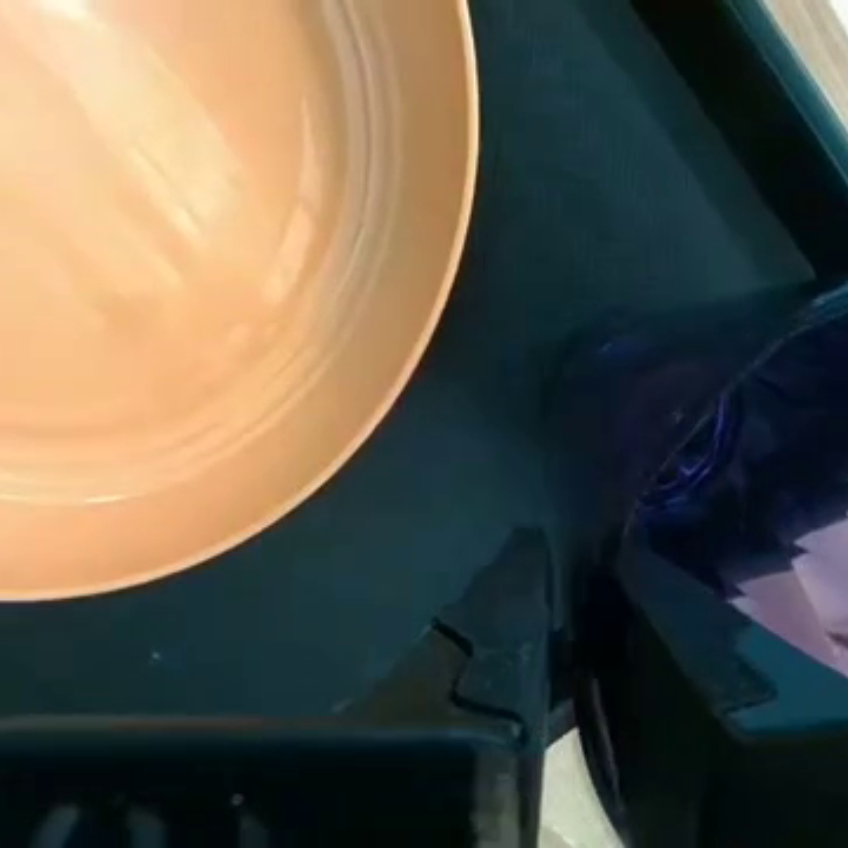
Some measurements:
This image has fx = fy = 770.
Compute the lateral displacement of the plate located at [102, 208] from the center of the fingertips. 12.5 cm to the left
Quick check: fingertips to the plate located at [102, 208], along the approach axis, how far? 12.8 cm
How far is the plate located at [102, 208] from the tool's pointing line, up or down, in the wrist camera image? 3.8 cm up
